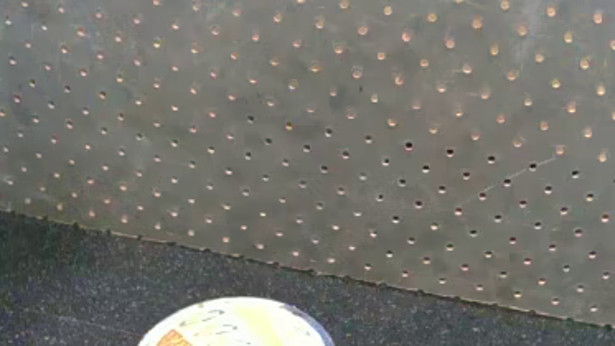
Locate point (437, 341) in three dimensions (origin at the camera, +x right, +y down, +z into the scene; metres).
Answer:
(0.081, 0.105, 0.323)

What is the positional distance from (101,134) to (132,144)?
23 mm

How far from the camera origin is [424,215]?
0.35 m

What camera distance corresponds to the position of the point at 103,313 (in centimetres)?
33.1

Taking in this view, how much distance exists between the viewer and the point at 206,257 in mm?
388

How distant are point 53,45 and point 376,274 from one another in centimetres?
26.3

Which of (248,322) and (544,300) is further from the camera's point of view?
(544,300)

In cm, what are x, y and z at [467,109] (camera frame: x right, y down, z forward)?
(9.6, -3.8, 31.9)

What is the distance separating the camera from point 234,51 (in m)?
0.34

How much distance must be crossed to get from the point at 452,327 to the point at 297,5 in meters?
0.22

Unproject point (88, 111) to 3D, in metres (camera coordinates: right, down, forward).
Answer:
(-0.148, -0.041, 0.382)

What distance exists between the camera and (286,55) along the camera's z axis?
335 millimetres

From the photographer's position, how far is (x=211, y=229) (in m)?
0.39

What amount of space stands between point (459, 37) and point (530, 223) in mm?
125

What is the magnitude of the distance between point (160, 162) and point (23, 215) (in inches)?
5.04

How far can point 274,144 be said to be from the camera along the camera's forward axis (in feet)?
1.17

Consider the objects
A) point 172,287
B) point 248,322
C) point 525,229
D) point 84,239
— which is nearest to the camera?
point 248,322

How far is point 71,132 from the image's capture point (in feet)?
1.28

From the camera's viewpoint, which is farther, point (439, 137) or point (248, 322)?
point (439, 137)

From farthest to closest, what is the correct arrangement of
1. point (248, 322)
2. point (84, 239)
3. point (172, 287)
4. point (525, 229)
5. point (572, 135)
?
point (84, 239)
point (172, 287)
point (525, 229)
point (572, 135)
point (248, 322)

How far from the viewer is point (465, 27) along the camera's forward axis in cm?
30.5

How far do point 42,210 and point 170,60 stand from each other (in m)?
0.16

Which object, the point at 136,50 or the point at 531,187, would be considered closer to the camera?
the point at 531,187
